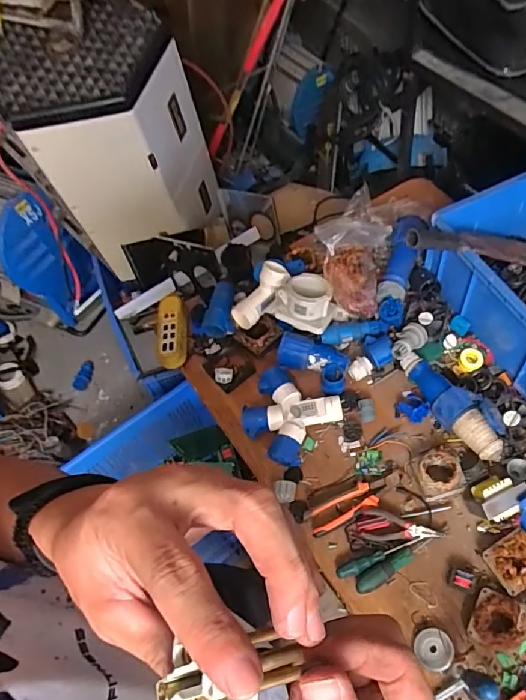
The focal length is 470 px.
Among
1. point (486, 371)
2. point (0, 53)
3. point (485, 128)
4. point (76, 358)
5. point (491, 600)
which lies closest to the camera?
point (491, 600)

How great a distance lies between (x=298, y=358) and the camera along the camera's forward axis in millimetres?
958

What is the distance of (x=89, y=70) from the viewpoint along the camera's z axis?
1.302m

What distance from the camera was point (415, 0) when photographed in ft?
3.989

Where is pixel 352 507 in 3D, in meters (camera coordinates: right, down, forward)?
(0.165, 0.291, 0.787)

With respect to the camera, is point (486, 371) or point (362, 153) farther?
point (362, 153)

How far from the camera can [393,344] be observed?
907 mm

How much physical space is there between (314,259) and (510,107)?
0.549 m

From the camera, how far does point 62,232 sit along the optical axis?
1.826 metres

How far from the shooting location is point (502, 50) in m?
1.001

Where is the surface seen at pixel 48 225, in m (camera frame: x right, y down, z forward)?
(-0.676, -0.367, 1.810)

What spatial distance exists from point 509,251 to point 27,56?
119.2cm

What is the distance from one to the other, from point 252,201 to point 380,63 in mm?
688

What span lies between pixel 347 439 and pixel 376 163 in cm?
126.8

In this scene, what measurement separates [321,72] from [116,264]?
3.962 feet

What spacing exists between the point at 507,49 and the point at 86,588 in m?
1.191

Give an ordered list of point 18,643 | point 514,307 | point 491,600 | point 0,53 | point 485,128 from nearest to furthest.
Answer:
point 18,643, point 491,600, point 514,307, point 0,53, point 485,128

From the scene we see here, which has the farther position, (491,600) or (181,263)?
(181,263)

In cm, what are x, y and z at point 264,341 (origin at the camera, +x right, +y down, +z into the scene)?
(1.6, -0.1, 100.9)

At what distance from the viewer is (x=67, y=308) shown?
6.638 feet

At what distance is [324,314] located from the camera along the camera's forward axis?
0.957 m

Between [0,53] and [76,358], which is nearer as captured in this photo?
[0,53]

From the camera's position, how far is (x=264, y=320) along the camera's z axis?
3.361 ft
